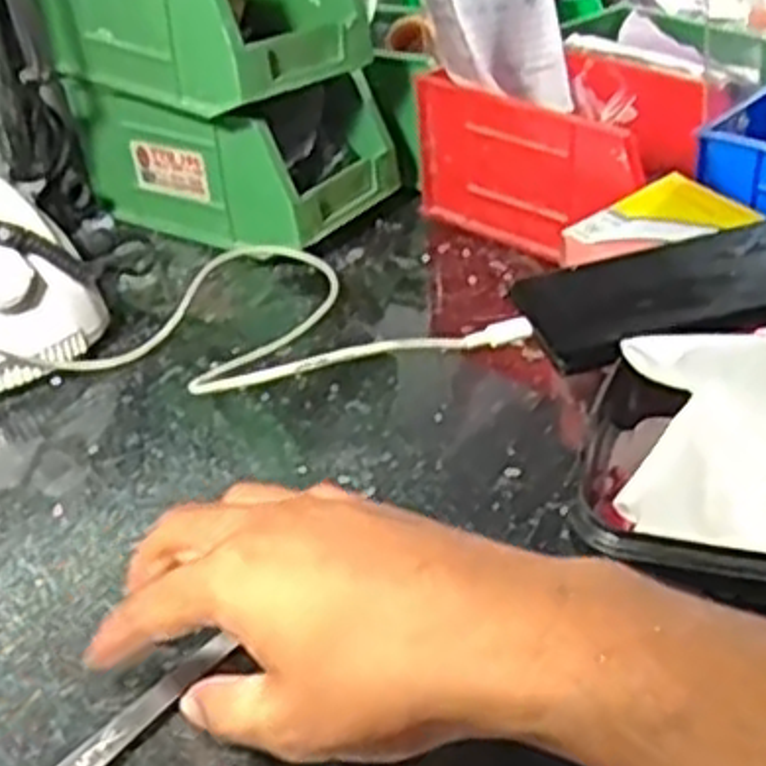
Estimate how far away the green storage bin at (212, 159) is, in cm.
67.9
